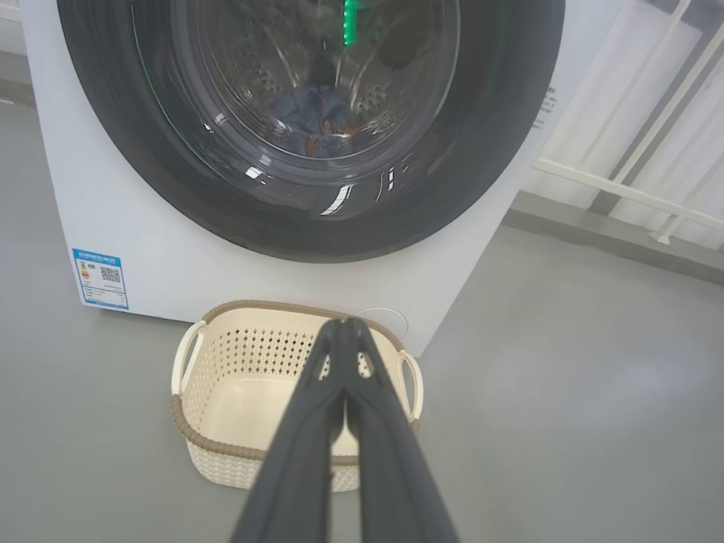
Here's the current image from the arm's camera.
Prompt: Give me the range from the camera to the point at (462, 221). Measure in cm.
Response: about 49.5 cm

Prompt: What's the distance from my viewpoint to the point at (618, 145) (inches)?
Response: about 53.8 in

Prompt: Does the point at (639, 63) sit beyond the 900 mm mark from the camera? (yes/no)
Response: yes

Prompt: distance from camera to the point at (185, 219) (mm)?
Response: about 469 mm

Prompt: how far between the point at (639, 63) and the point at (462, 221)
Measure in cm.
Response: about 121.9 cm

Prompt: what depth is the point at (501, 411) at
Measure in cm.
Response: about 65.7 cm

